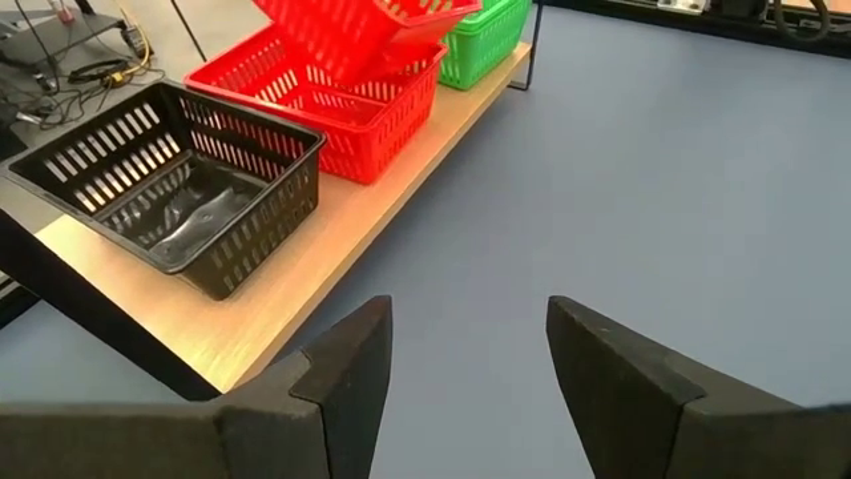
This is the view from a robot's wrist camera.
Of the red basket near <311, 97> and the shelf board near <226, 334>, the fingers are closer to the shelf board.
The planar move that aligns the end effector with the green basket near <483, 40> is 3.1 cm to the right and 9.0 cm up.
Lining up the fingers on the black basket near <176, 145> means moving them 19.7 cm to the left and 1.6 cm up.
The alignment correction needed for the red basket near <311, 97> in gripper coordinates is 11.0 cm to the left and 4.8 cm up.
